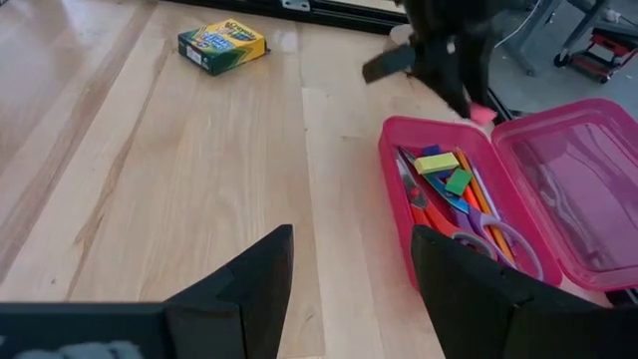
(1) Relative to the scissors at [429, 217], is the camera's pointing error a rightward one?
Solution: No
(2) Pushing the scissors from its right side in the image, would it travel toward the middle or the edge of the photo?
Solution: The middle
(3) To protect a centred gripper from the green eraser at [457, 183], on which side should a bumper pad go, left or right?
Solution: Right
